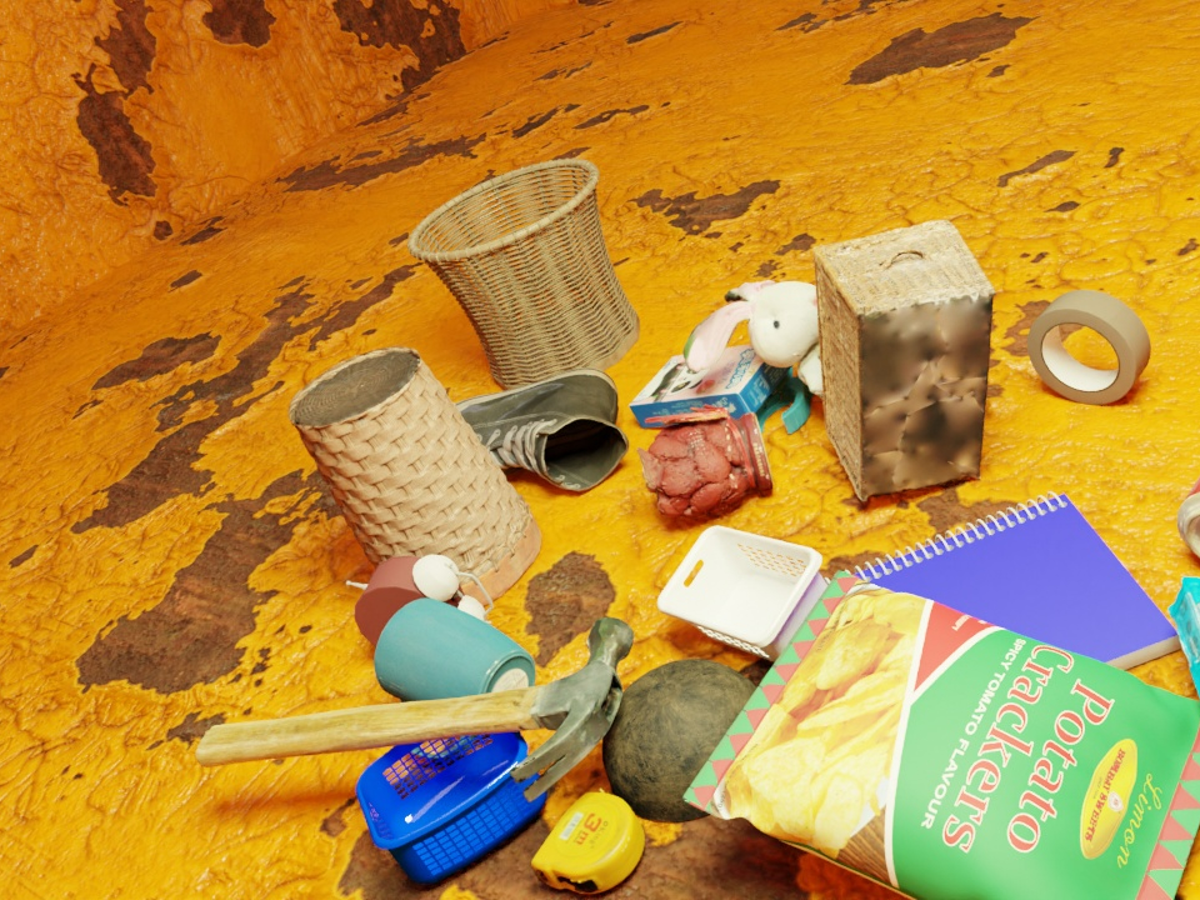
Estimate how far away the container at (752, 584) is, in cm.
84.0
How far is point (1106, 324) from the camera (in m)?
0.928
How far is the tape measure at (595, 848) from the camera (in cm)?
73.1
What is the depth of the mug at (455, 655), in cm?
87.7
